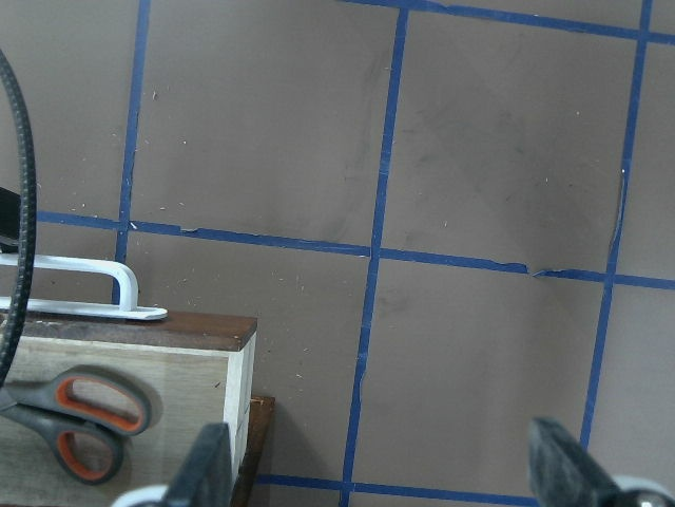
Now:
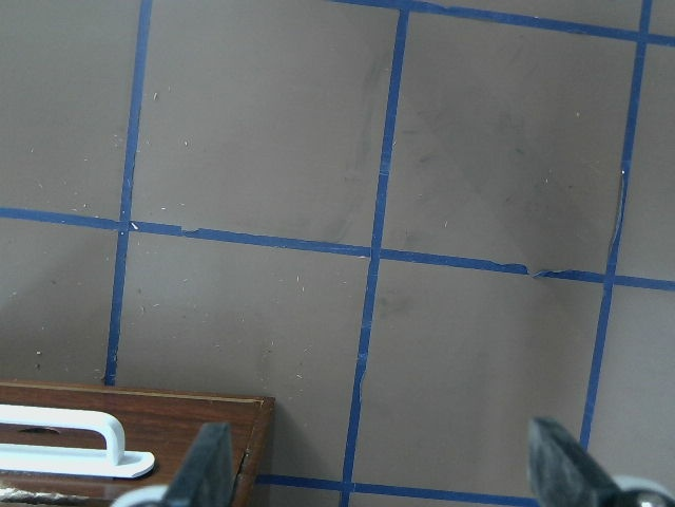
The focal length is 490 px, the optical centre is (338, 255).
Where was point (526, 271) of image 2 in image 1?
[526, 271]
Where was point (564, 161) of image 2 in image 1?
[564, 159]
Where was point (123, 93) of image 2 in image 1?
[122, 92]
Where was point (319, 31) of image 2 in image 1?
[318, 30]
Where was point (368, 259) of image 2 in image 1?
[368, 258]
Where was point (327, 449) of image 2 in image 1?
[327, 449]
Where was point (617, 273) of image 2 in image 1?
[617, 272]
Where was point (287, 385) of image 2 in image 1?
[287, 384]
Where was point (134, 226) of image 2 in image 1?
[133, 226]
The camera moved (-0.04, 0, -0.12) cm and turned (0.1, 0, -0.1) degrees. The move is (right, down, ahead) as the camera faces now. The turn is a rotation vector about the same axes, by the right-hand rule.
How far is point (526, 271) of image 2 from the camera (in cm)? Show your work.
In image 1: (526, 271)
Lens distortion: small
Corrected for the turn = (526, 271) rotated by (-0.1, 0, 0.1) degrees = (526, 272)
Parallax in y = 272 - 271 = 1 px, too small to triangulate
Depth by eye ~ 48.8 cm
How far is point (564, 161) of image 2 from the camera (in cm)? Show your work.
In image 1: (564, 159)
Lens distortion: small
Corrected for the turn = (564, 159) rotated by (-0.1, 0, 0.1) degrees = (564, 160)
Parallax in y = 160 - 161 = -1 px, too small to triangulate
Depth by eye ~ 48.1 cm
